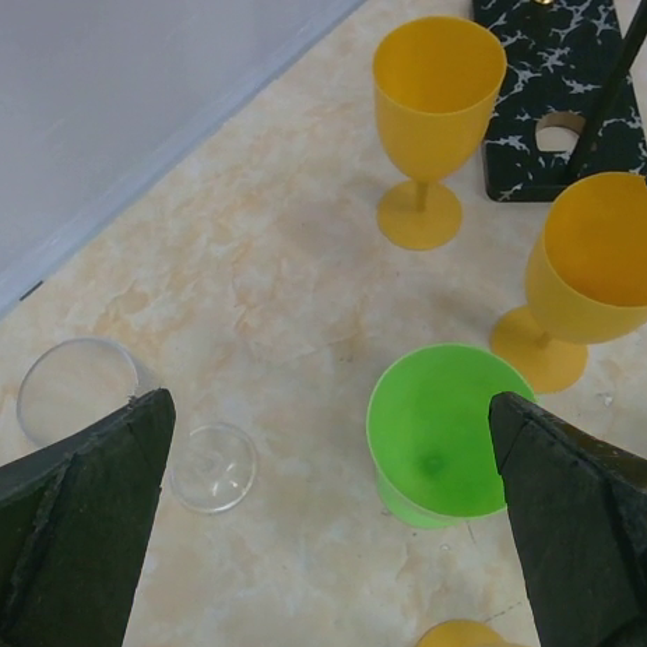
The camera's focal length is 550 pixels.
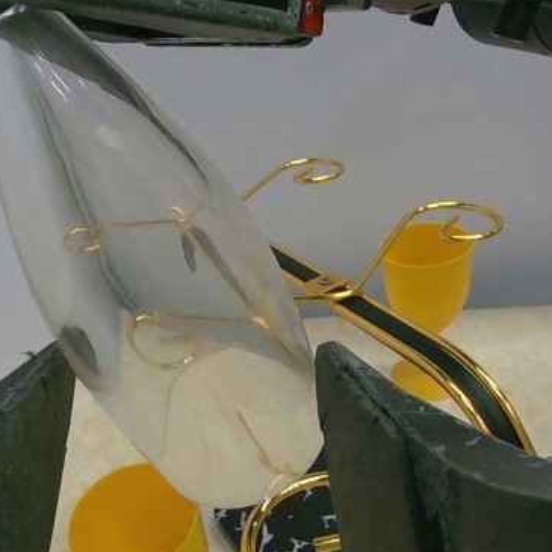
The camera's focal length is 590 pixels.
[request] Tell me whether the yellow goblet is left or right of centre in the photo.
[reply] left
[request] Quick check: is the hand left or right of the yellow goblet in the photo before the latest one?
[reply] left
